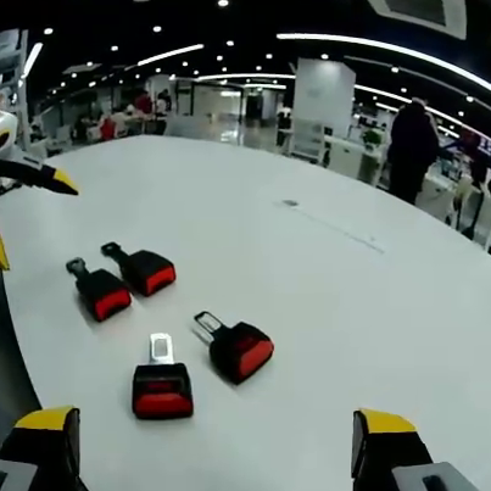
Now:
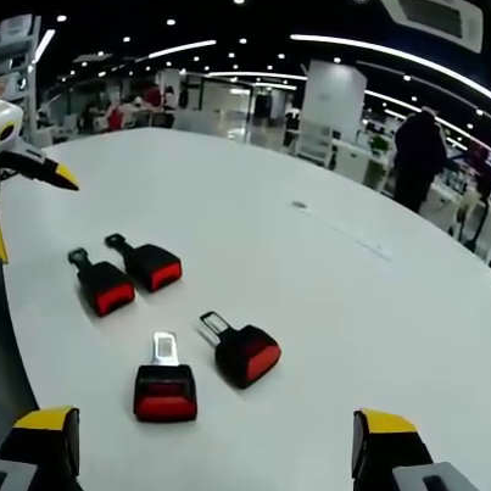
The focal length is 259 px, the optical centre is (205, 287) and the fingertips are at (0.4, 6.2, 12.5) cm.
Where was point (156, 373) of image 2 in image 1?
[152, 372]
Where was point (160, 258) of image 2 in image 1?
[154, 263]
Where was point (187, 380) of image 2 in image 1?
[181, 378]
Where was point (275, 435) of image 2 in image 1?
[271, 429]
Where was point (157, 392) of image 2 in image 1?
[154, 390]
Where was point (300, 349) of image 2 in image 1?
[292, 343]
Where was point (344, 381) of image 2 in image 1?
[338, 374]
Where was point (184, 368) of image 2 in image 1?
[179, 366]
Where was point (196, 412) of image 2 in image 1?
[193, 409]
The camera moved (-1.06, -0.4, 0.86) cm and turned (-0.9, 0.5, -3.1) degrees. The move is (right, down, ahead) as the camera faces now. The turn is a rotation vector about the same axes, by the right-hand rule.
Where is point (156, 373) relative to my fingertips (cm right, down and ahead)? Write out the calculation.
Match in image 1: (152, 372)
Lens distortion: too large to triangulate
Estimated depth ~ 20.5 cm
Right of the camera ~ -4.1 cm
Down from the camera ~ 7.2 cm
Offset = (right, down, depth) - fingertips = (-4.1, 7.2, 20.5) - (0.4, 6.2, 12.5) = (-4.5, 1.0, 8.0) cm
Is that point where the fingertips would close? no
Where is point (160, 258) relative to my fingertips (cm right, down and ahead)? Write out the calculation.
Match in image 1: (154, 263)
Lens distortion: small
Corrected for the turn = (154, 263) rotated by (0.9, -0.5, 3.1) degrees = (153, 256)
Parallax in x = 153 - 160 = -7 px, too small to triangulate
Estimated depth ~ 32.0 cm
Right of the camera = (x - centre x) * depth / focal length = (160 - 205) * 32.0 / 259 = -5.6 cm
Down from the camera = (y - centre y) * depth / focal length = (258 - 287) * 32.0 / 259 = -3.6 cm
Offset = (right, down, depth) - fingertips = (-5.6, -3.6, 32.0) - (0.4, 6.2, 12.5) = (-6.0, -9.8, 19.5) cm
Is that point where the fingertips would close? no
